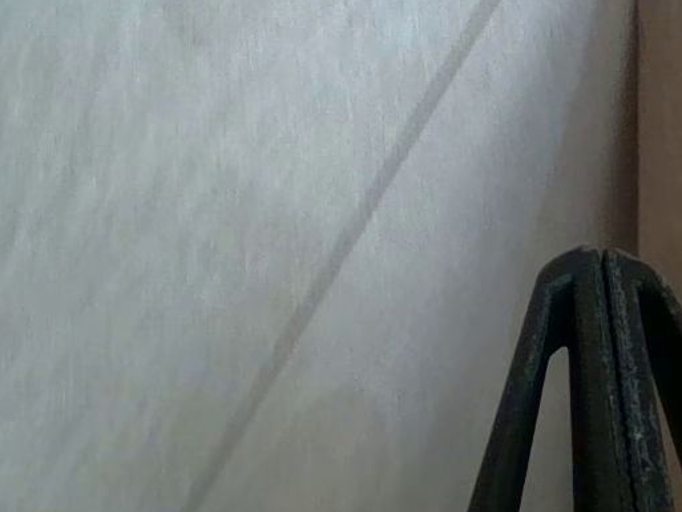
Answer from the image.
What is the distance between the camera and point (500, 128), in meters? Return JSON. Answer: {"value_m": 0.246}
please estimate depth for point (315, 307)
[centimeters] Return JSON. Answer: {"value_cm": 23.7}
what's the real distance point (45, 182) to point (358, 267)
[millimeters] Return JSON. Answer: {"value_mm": 79}
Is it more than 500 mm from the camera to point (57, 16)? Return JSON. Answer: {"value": false}
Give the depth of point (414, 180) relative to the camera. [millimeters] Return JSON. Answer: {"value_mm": 242}
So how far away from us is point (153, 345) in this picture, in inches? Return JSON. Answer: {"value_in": 9.2}
